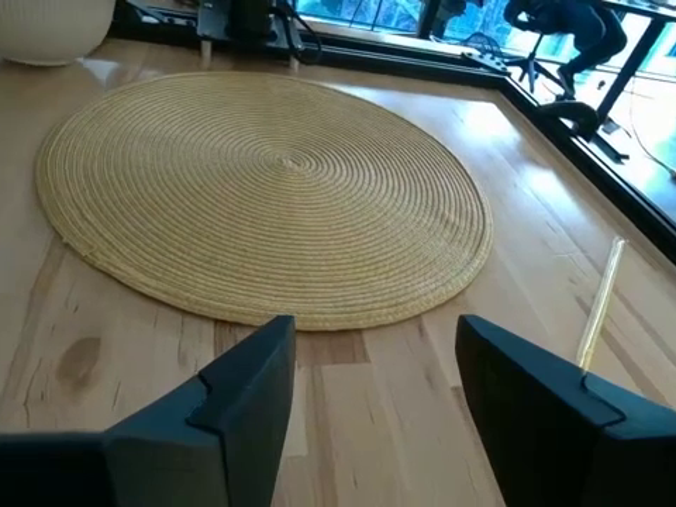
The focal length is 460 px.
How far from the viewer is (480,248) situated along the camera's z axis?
1.146 feet

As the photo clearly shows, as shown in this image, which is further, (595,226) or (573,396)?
(595,226)

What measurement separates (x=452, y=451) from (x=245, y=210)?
201 mm

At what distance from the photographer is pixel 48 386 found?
0.20 metres

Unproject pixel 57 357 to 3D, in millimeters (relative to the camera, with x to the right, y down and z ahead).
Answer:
(-133, 49, 216)

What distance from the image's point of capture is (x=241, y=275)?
27.6cm

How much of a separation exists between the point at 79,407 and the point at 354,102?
1.302 feet

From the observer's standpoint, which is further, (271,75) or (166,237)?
(271,75)

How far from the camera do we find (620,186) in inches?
17.89

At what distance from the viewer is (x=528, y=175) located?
463mm

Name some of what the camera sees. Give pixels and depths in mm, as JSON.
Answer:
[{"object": "placemat", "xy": [265, 193], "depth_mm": 342}, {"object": "chopstick", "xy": [602, 311], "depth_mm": 330}]

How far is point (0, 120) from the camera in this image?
1.124 feet

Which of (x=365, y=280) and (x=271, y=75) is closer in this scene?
(x=365, y=280)

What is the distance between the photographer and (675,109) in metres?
3.49

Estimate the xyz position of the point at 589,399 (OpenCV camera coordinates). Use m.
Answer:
(0.036, 0.021, 0.066)

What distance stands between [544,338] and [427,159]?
0.669 feet

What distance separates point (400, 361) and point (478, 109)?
1.351 ft

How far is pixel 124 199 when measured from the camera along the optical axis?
1.000ft
